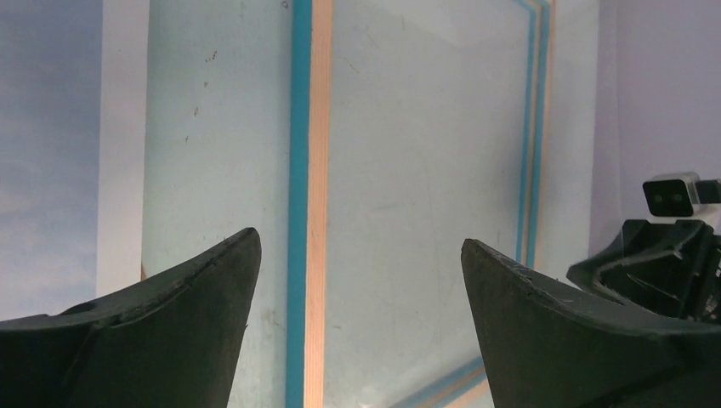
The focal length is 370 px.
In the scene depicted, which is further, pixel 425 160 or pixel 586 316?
pixel 425 160

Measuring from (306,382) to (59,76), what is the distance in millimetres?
212

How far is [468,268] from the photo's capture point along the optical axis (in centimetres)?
13.9

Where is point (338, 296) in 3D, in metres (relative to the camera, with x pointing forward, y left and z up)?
(0.259, 0.017, -0.064)

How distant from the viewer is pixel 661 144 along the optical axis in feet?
1.91

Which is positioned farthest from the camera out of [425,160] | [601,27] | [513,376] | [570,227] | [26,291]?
[601,27]

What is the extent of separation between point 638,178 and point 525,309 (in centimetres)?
67.4

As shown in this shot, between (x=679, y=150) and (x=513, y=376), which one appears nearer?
(x=513, y=376)

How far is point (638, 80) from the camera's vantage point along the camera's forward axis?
23.31 inches

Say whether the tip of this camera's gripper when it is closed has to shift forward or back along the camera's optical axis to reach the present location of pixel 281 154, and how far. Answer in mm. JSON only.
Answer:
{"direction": "forward", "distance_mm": 70}

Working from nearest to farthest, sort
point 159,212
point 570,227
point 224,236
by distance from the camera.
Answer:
point 159,212
point 224,236
point 570,227

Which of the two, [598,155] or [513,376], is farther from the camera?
[598,155]

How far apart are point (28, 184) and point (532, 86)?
46.2 centimetres

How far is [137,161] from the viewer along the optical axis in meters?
0.17

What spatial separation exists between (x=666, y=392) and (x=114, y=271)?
0.632 feet

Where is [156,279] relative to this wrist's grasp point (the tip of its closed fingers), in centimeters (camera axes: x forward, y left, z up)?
(-5.1, 5.4, -0.2)

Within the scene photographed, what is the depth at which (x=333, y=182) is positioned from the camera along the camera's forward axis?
249 mm

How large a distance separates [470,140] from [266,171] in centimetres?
22.0

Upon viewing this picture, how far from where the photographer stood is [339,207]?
25.4 centimetres

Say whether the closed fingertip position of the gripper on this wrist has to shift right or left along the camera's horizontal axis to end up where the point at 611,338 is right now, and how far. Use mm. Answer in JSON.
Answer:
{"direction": "right", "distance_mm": 43}

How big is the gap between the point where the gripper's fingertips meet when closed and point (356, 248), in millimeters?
119

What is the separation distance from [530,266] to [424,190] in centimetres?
22.6

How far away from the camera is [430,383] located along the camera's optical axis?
0.34 meters

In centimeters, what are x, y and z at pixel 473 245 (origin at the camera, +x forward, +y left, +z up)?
(13.5, -4.1, -1.5)

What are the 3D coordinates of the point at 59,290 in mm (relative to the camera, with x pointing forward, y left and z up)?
(152, 127, -36)

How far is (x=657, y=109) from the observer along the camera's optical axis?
22.82 inches

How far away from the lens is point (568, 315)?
0.07 meters
